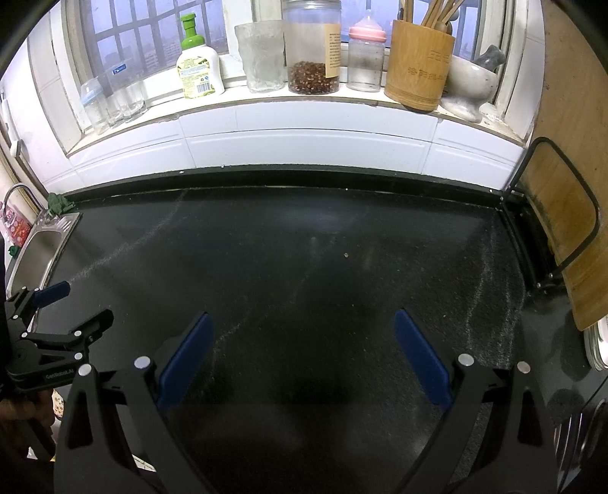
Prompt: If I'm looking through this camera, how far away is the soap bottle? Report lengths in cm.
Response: Roughly 27.1 cm from the viewpoint.

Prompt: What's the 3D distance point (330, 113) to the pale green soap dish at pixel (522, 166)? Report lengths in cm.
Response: I don't see the pale green soap dish anywhere in the frame.

